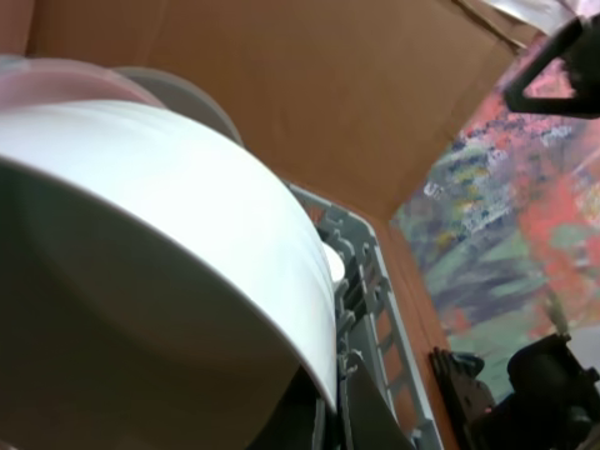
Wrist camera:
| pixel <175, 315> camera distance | 143 mm |
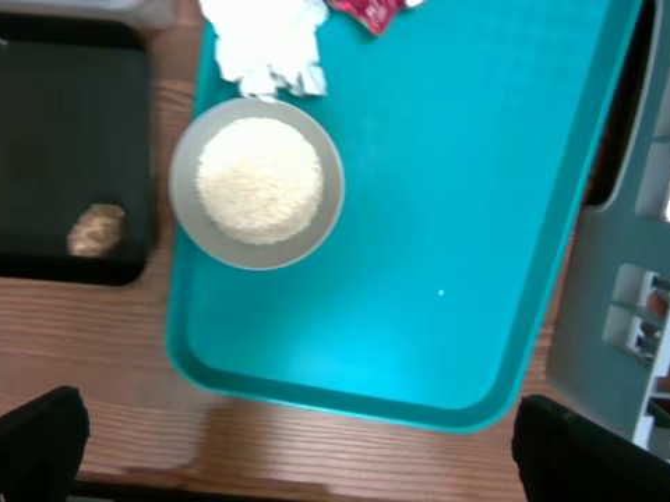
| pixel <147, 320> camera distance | 379 mm |
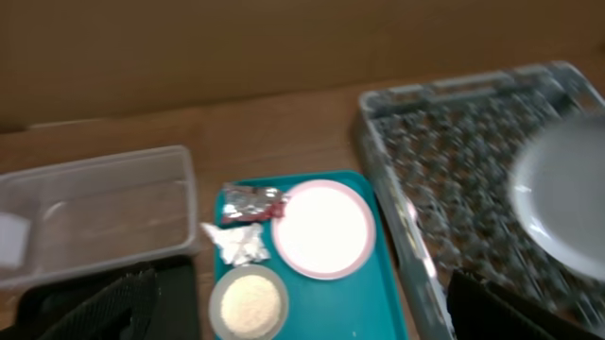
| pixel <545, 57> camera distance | 807 mm |
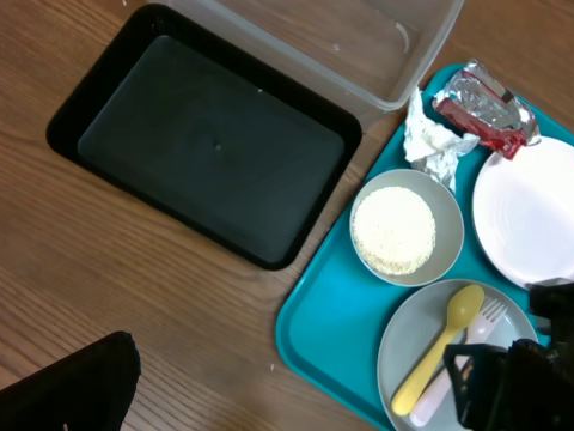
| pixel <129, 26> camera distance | 415 mm |
